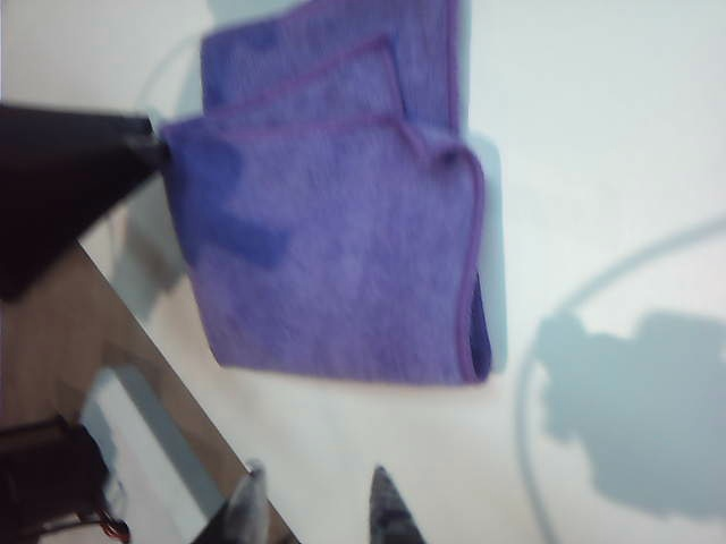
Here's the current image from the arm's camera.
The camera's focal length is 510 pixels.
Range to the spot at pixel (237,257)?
That's 26.4 centimeters.
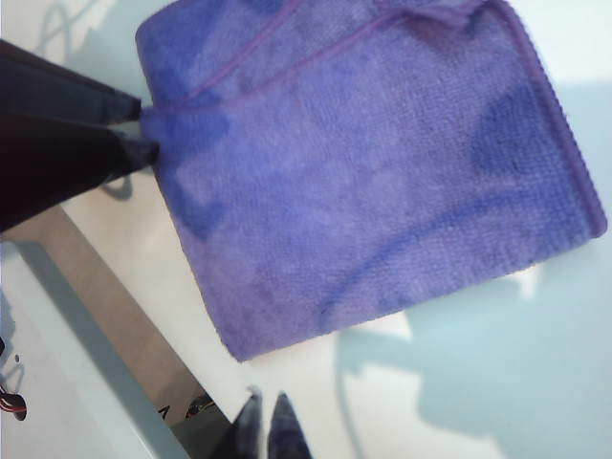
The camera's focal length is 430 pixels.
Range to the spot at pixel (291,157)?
That's 18.4 centimeters.
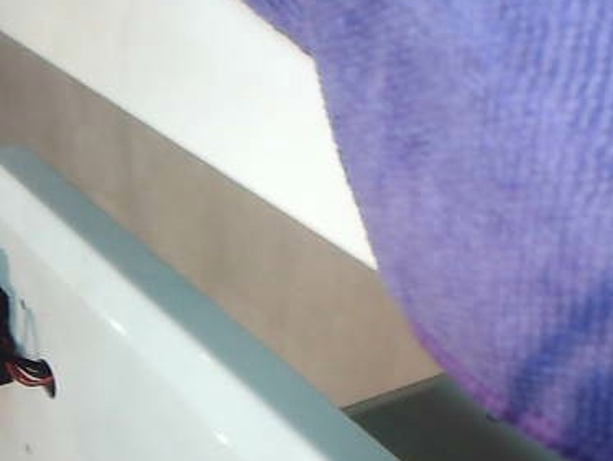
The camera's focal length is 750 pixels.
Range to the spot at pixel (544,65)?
That's 12.4 centimeters.
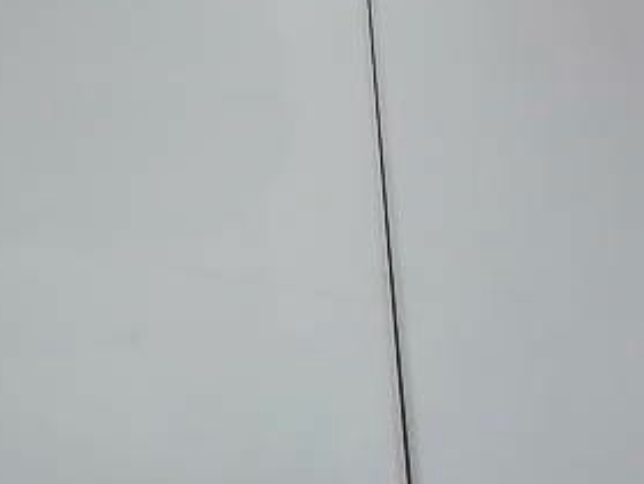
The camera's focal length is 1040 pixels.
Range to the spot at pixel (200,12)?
That's 36.0 centimeters.
